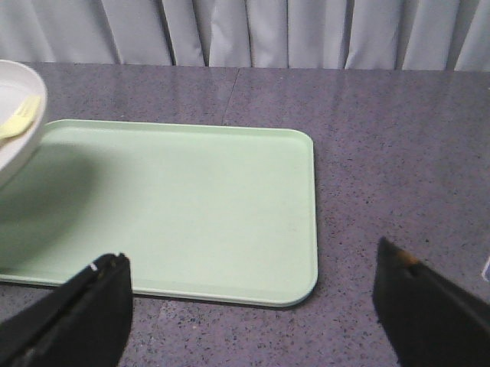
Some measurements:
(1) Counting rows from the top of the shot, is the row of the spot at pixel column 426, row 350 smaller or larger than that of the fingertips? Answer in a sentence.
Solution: The row number is larger for the spot at pixel column 426, row 350.
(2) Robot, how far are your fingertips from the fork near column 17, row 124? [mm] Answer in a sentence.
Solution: Measured from the fingertips, the fork near column 17, row 124 is 345 mm away.
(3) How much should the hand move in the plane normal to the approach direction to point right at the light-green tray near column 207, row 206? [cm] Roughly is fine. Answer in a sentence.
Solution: The gripper should go 4 cm to the left and 10 cm down.
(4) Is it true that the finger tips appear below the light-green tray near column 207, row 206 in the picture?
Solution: Yes.
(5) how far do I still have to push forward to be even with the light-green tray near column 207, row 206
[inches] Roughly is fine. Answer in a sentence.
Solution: The approach-axis offset between the TCP and the light-green tray near column 207, row 206 is 11 in.
